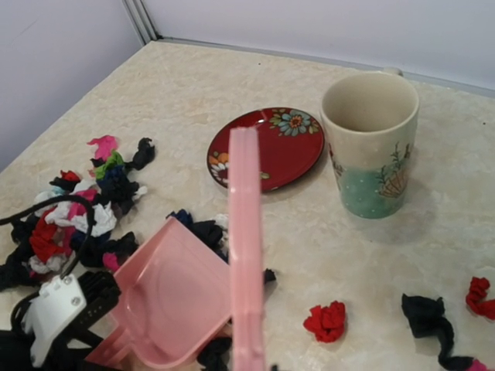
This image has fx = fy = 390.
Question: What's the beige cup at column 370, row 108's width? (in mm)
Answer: 81 millimeters or so.

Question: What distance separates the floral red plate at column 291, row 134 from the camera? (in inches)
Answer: About 21.1 inches.

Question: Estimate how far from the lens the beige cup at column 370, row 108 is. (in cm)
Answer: I'd estimate 39.4 centimeters.

